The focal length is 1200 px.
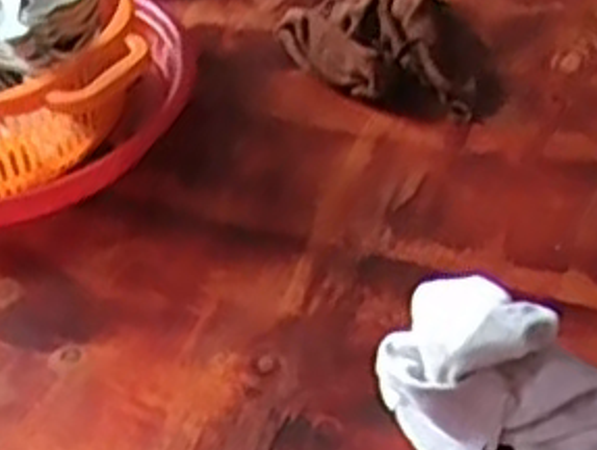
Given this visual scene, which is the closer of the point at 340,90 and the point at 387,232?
the point at 387,232

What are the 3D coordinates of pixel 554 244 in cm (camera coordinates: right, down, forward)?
(13.4, 1.0, 62.2)

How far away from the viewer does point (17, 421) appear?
1.887 feet

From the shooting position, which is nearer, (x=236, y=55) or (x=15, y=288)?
(x=15, y=288)

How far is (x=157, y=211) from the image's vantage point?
674 mm

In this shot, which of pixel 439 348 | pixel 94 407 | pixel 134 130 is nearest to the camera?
pixel 439 348

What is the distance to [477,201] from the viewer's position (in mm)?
651

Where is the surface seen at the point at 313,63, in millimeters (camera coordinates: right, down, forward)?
(9, -99, 745)

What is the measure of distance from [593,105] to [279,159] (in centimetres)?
18.9

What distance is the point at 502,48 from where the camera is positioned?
30.14 inches

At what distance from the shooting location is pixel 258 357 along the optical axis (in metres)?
0.587

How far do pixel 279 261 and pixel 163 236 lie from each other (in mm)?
68

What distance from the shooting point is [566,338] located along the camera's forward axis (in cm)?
56.4

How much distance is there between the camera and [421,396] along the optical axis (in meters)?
0.521

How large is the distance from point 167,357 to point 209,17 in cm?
30.2

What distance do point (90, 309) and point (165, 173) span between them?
3.94 inches

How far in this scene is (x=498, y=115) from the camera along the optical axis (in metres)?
0.711

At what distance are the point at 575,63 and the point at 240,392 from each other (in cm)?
31.2

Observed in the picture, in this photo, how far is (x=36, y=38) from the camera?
65.3cm

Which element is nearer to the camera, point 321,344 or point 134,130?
point 321,344

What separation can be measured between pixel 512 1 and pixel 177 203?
0.281 m

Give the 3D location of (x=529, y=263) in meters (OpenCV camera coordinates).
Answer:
(0.120, 0.020, 0.616)

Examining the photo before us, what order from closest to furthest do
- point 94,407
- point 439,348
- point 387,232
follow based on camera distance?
point 439,348, point 94,407, point 387,232
